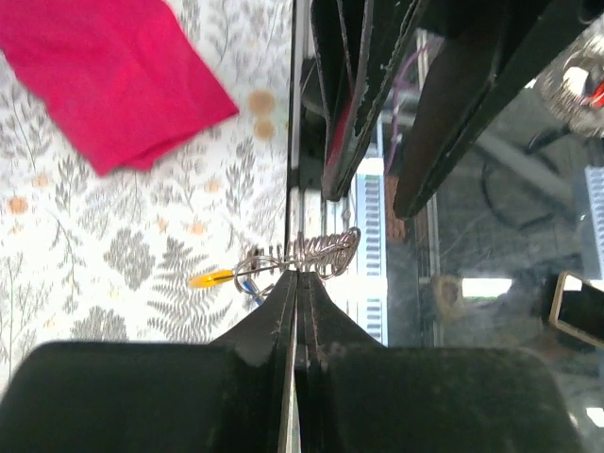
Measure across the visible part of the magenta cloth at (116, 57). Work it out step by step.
True span ≈ 20.1 cm
Opposite edges: (47, 105), (175, 18)
Apparent span = √((175 − 47)² + (105 − 18)²) = 155 px
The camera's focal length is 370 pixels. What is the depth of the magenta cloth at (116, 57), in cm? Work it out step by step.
Depth = focal length × true span / apparent span = 370 × 20.1 / 155 = 48.0 cm
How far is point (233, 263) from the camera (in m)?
0.455
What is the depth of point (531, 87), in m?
0.592
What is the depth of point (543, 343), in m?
0.499
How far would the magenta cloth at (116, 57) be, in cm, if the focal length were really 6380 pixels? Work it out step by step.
Depth = focal length × true span / apparent span = 6380 × 20.1 / 155 = 827.3 cm
